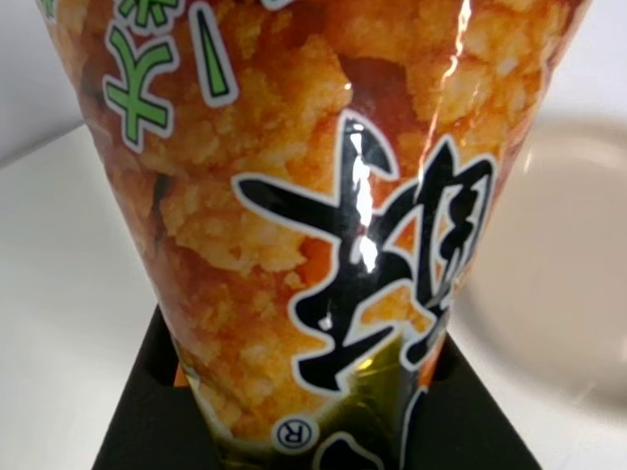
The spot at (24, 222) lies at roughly 35.1 centimetres from the camera.
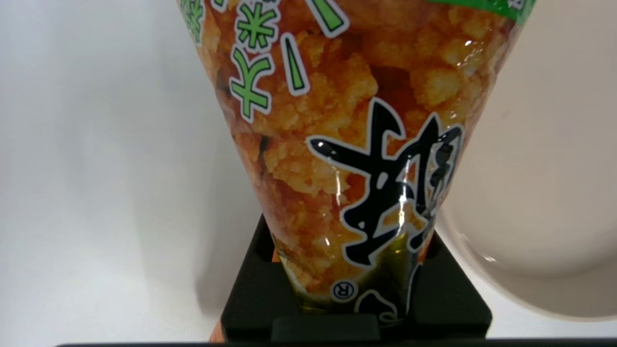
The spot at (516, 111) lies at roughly 20.5 centimetres from the camera.
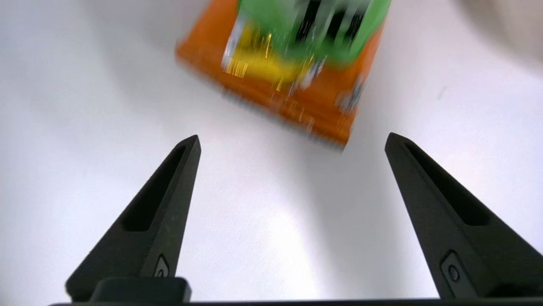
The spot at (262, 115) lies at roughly 17.9 centimetres from the camera.
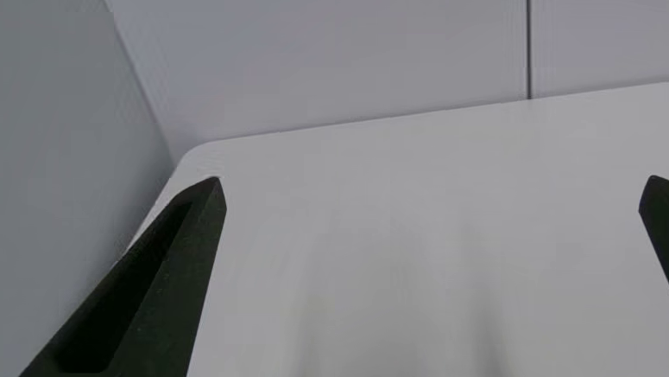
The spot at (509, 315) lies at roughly 34.1 centimetres from the camera.
